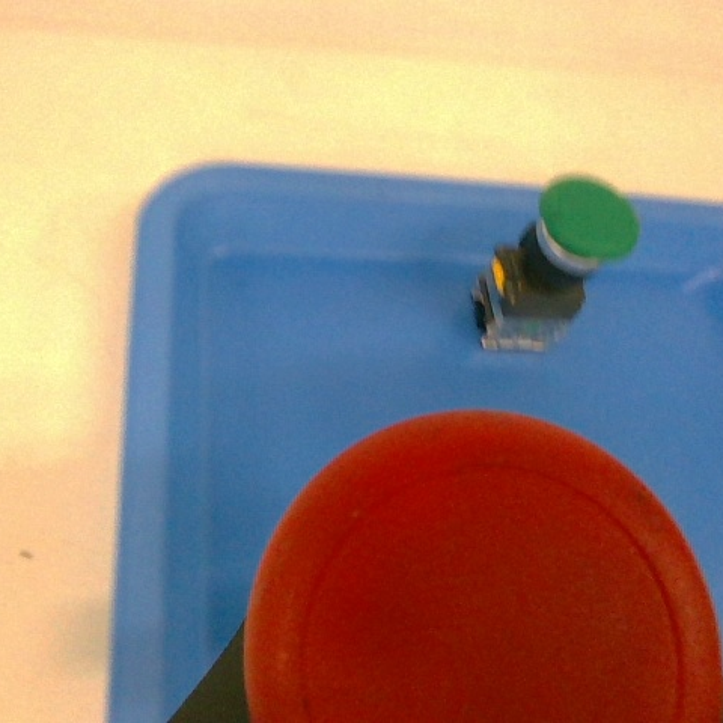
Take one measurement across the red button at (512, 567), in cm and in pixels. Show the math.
Physical size ~ 5.0 cm
Edge pixels: (261, 567), (696, 567)
Size in the image = 696 - 261 = 435 px
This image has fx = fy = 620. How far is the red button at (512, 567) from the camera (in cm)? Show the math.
Depth = focal length * physical size / size in the image = 620 * 5.0 / 435 = 7.1 cm
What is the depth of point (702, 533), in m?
0.256
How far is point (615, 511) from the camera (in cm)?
7.1
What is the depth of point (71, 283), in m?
0.242
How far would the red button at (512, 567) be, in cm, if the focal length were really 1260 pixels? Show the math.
Depth = focal length * physical size / size in the image = 1260 * 5.0 / 435 = 14.5 cm
